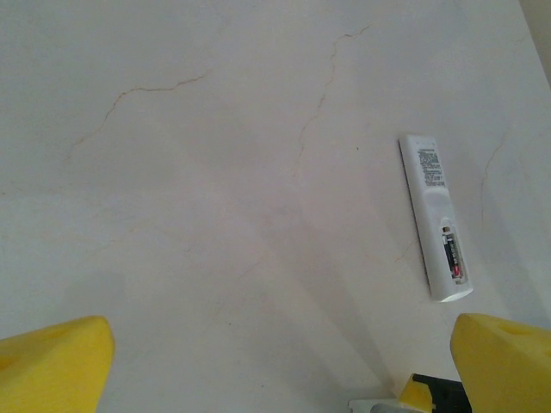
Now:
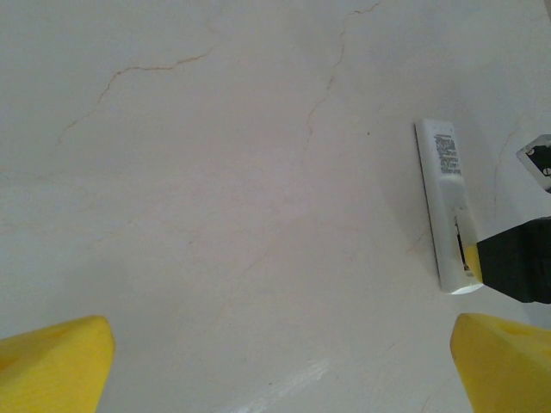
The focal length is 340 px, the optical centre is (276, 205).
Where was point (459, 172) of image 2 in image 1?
[443, 184]
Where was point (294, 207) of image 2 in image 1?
[286, 218]
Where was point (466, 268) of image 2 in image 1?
[454, 276]
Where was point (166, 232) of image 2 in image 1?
[166, 241]
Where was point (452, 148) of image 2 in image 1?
[435, 161]
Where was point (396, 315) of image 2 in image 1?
[386, 321]
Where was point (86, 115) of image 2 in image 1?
[93, 132]
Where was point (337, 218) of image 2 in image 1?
[328, 227]
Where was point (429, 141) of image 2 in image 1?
[413, 156]
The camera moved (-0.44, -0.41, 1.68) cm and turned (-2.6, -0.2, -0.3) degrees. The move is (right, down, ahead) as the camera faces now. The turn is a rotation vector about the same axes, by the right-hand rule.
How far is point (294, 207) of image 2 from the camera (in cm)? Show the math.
In image 1: (286, 218)
Lens distortion: small
With the camera's turn undone = (286, 218) rotated by (2.6, 0.2, 0.3) degrees = (287, 203)
Disparity in x = 287 − 294 = -7 px, too small to triangulate
Depth by eye ≈ 27.7 cm
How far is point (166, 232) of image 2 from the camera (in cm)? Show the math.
In image 1: (166, 241)
Lens distortion: small
With the camera's turn undone = (166, 241) rotated by (2.6, 0.2, 0.3) degrees = (168, 225)
Disparity in y = 225 − 232 = -7 px, too small to triangulate
Depth by eye ≈ 22.8 cm
